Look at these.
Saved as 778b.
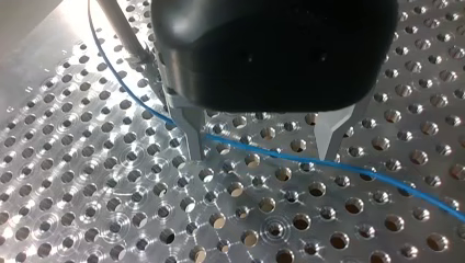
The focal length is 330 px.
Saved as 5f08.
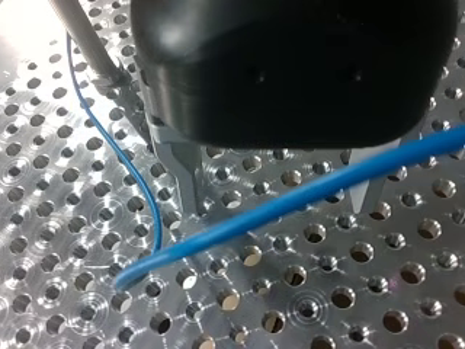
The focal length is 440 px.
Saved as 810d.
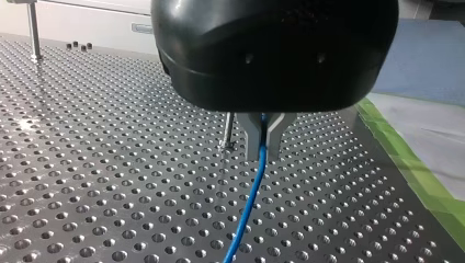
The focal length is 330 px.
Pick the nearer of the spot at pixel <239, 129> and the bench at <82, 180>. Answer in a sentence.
Of the bench at <82, 180> and the spot at pixel <239, 129>, the one nearer the lens is the bench at <82, 180>.
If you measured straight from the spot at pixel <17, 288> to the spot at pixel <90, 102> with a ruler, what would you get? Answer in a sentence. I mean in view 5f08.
The spot at pixel <17, 288> and the spot at pixel <90, 102> sit about 10.2 cm from each other.
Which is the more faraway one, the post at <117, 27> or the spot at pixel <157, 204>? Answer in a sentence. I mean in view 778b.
From the camera's viewpoint, the farther of the post at <117, 27> and the spot at pixel <157, 204> is the post at <117, 27>.
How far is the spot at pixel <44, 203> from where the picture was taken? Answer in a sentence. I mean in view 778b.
The distance from the camera to the spot at pixel <44, 203> comes out to 20.6 cm.
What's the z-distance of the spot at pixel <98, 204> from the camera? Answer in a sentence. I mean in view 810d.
The image puts the spot at pixel <98, 204> at a depth of 25.7 cm.
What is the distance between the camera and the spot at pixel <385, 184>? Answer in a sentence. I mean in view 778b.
From the lens, the spot at pixel <385, 184> is about 17.5 cm away.
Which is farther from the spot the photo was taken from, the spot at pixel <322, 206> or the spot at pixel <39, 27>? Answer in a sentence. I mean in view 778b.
Of the spot at pixel <322, 206> and the spot at pixel <39, 27>, the one farther from the camera is the spot at pixel <39, 27>.
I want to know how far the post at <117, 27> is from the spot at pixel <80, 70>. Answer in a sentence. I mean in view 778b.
The 3D distance between the post at <117, 27> and the spot at pixel <80, 70> comes to 5.7 cm.
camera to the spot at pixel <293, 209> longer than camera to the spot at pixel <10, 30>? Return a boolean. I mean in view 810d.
false
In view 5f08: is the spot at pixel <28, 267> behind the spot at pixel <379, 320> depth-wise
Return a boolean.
true
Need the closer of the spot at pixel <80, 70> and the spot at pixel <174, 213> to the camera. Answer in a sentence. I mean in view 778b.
Of the two, the spot at pixel <80, 70> and the spot at pixel <174, 213>, the one nearest the camera is the spot at pixel <174, 213>.
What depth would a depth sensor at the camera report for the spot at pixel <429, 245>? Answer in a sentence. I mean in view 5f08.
The estimated depth of the spot at pixel <429, 245> from the camera is 17.1 cm.
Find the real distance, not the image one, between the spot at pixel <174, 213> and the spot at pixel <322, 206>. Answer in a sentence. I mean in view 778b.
The Euclidean distance from the spot at pixel <174, 213> to the spot at pixel <322, 206> measures 8.1 cm.
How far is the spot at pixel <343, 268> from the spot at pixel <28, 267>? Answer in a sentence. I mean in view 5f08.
In the real scene, the spot at pixel <343, 268> and the spot at pixel <28, 267> are separated by 13.8 cm, point to point.
